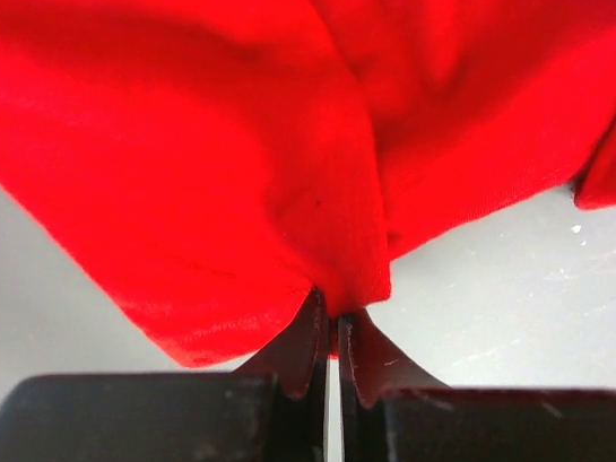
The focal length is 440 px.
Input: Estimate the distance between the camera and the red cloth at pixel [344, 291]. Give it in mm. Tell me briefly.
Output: 134 millimeters, roughly.
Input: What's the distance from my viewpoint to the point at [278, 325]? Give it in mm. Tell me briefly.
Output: Close to 162 millimeters.
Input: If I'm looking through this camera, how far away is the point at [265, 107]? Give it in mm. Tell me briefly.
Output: 116 millimeters, roughly.
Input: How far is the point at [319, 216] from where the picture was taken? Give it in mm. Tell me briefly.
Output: I'd say 128 millimeters.
